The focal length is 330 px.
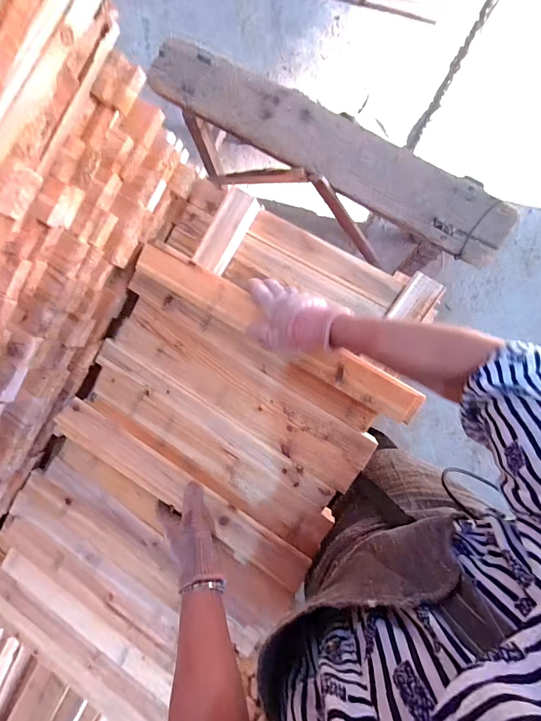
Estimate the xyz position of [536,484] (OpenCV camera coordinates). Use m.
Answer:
(0.164, 0.077, 0.202)

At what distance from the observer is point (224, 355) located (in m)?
0.567

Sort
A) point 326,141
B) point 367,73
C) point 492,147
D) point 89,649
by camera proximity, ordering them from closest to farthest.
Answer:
point 89,649, point 326,141, point 367,73, point 492,147

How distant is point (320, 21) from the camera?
1.263 m

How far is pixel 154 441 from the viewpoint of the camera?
0.599 metres

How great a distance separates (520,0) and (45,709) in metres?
2.794

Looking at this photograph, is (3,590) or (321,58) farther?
(321,58)

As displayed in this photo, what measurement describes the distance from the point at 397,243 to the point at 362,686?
128.3cm

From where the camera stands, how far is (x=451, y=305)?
1.247 meters

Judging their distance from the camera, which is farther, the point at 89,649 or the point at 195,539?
the point at 89,649

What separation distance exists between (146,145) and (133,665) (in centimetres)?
89.3

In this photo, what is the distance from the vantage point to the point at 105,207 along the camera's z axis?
0.465 m

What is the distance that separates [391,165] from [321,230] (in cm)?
45.2

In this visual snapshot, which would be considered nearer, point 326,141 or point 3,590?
point 3,590

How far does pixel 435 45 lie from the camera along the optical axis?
124.5 centimetres

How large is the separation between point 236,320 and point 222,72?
0.736 metres

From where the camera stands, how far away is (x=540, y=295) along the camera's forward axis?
1191 millimetres

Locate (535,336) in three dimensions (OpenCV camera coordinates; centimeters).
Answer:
(96.3, -8.8, 118.5)

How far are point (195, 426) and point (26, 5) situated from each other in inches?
20.66

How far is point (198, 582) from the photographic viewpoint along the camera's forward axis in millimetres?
448

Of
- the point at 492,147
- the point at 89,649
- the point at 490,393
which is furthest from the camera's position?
the point at 492,147

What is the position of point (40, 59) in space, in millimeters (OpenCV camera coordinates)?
(-200, -262, 284)

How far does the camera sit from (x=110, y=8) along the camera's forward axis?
33.6cm
